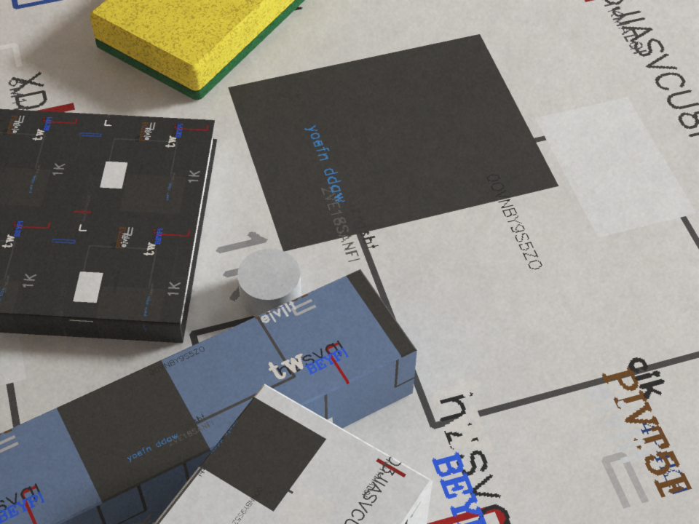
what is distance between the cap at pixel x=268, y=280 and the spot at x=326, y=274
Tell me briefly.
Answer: Around 3.4cm, point to point.
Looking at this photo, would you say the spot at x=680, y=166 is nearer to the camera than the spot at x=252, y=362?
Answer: no
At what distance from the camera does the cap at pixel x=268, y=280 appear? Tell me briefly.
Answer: 54.8cm or so.
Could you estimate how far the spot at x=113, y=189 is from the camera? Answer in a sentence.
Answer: I'd estimate 58.0cm.
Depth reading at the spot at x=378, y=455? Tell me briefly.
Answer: Depth: 43.3cm.
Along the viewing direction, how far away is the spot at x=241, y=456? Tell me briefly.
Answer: Depth: 43.2cm.
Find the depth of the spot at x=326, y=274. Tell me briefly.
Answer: Maybe 57.0cm.
